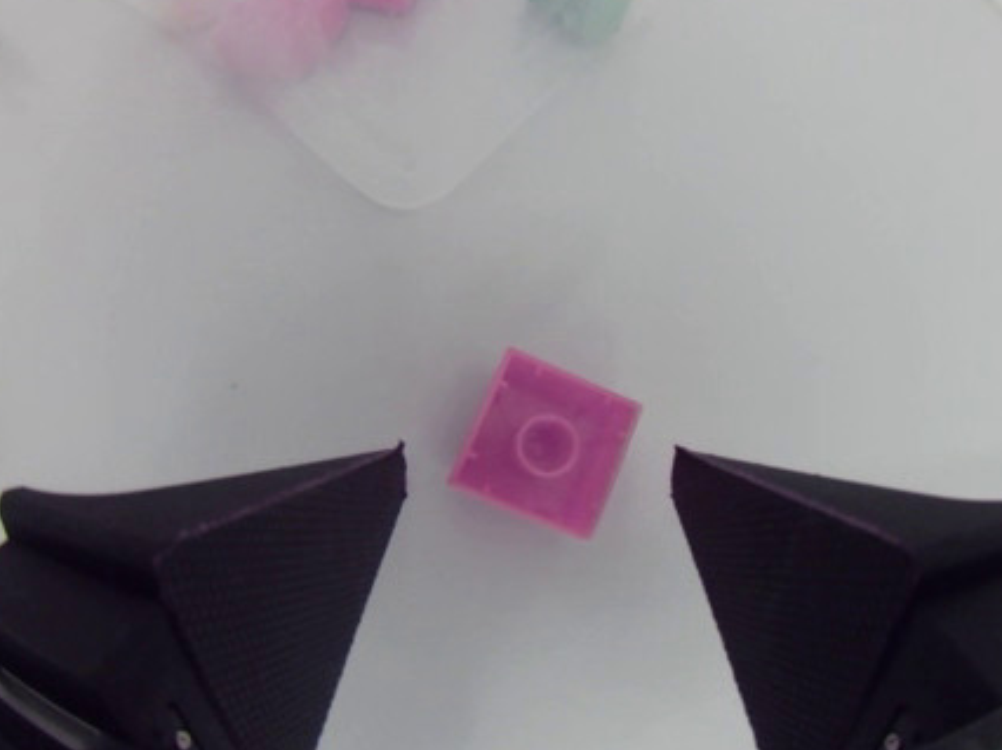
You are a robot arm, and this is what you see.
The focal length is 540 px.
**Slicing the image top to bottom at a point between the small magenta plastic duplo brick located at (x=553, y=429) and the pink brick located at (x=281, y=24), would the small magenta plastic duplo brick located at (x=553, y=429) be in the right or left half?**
right

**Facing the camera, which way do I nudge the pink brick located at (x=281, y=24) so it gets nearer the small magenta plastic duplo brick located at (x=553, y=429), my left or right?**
left

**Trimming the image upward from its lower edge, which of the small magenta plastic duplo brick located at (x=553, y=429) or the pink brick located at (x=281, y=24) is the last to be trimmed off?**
the pink brick

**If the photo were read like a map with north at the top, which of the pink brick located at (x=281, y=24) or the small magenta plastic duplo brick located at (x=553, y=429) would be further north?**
the pink brick

